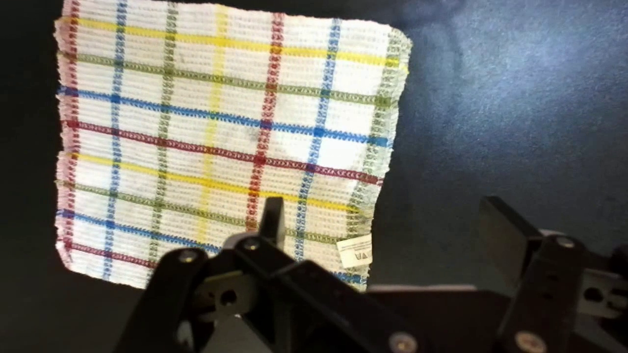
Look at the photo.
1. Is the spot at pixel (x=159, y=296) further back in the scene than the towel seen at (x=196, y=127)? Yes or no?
no
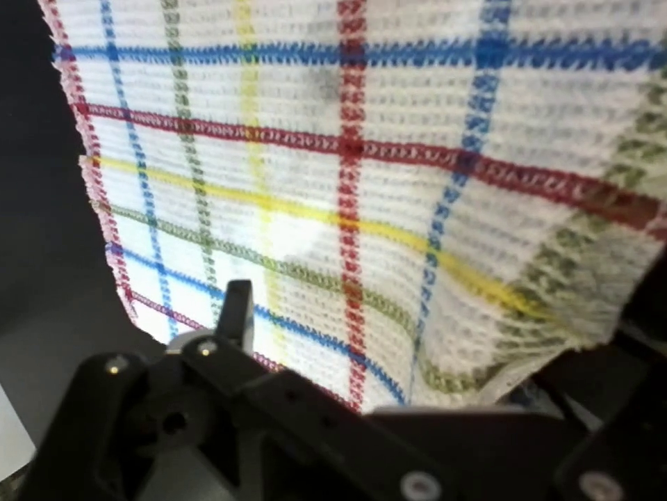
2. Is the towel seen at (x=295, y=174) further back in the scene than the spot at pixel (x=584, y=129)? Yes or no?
yes
